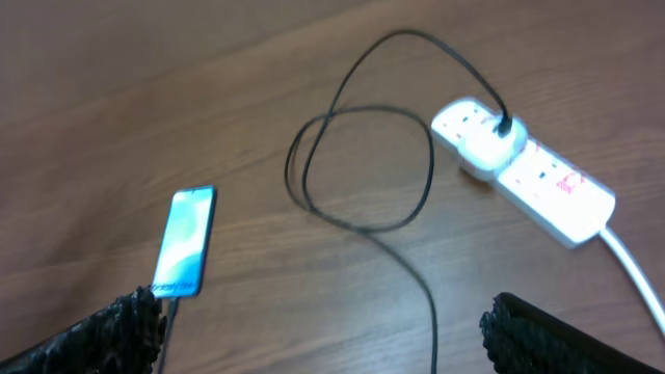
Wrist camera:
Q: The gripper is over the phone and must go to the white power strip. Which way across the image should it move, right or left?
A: Right.
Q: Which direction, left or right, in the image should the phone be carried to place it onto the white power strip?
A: Right.
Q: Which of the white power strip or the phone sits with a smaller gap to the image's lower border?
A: The phone.
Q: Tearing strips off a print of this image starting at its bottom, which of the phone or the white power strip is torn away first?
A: The phone.
